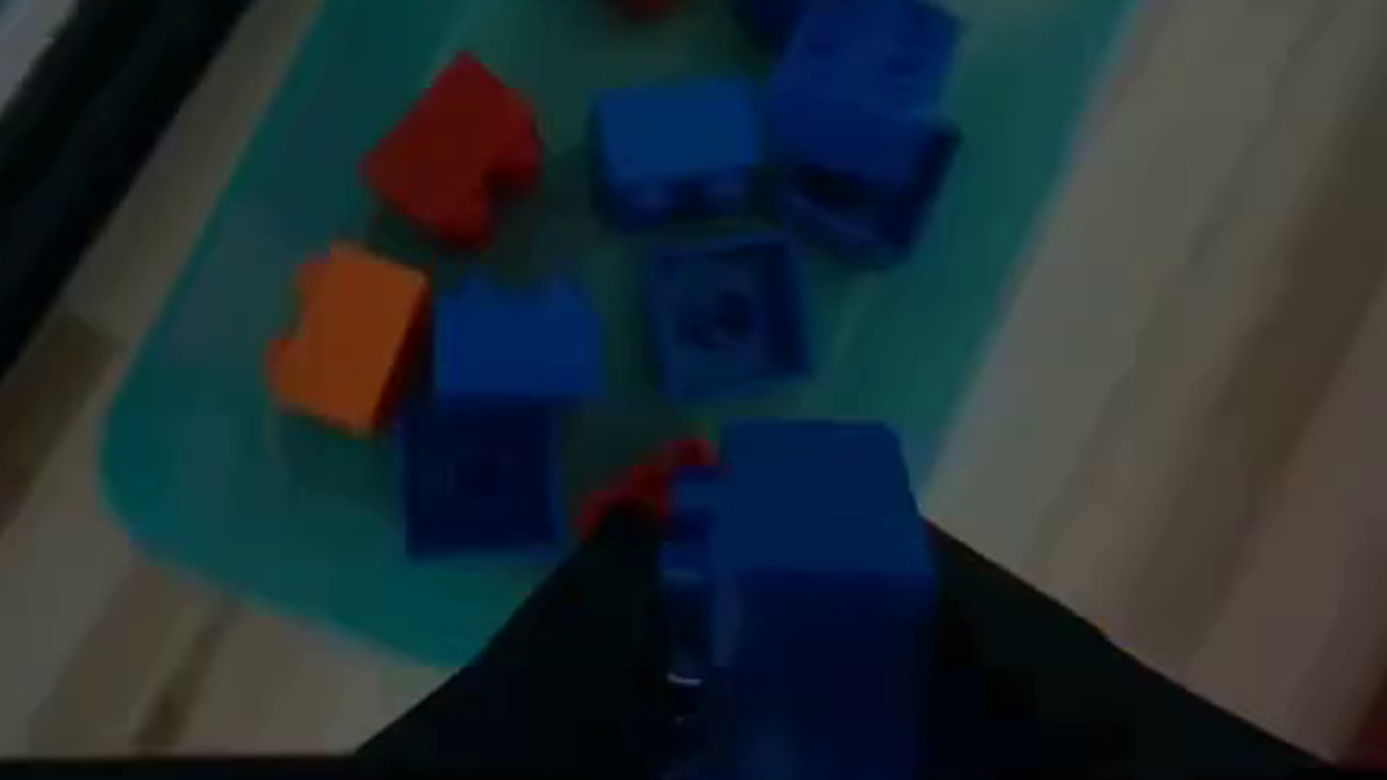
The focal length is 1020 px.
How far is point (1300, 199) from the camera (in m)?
0.26
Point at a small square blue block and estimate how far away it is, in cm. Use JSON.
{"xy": [517, 350], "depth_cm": 19.5}
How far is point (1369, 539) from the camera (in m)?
0.26
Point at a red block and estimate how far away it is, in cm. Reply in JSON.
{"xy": [454, 158], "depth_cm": 19.5}
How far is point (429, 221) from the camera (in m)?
0.20
